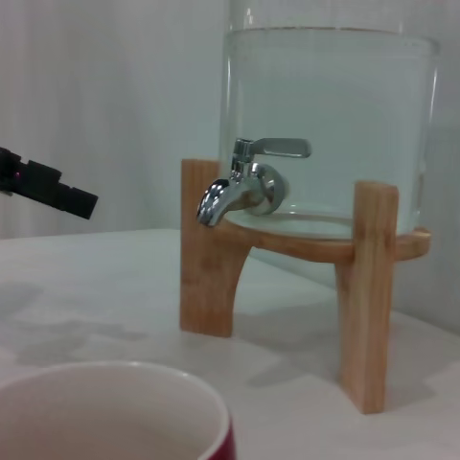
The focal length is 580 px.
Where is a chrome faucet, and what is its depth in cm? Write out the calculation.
Position in the image: (255, 187)
Edge pixels: (231, 168), (282, 199)
Span in the image = √((282 − 231)² + (199 − 168)²) = 60 px
Physical span ≈ 3.8 cm
Depth = focal length × physical span / span in the image = 580 × 3.8 / 60 = 36.7 cm
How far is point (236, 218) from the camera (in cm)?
40.0
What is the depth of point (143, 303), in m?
0.580
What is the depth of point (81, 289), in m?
0.613
